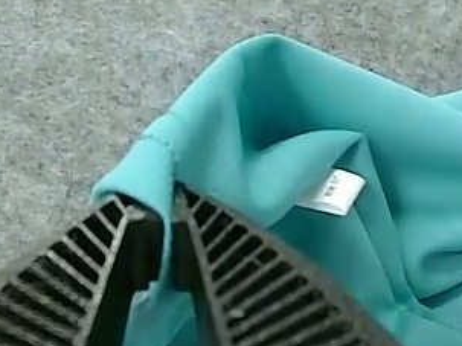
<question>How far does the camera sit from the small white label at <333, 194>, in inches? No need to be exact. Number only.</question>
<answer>7</answer>
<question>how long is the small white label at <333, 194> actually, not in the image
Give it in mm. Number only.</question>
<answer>14</answer>
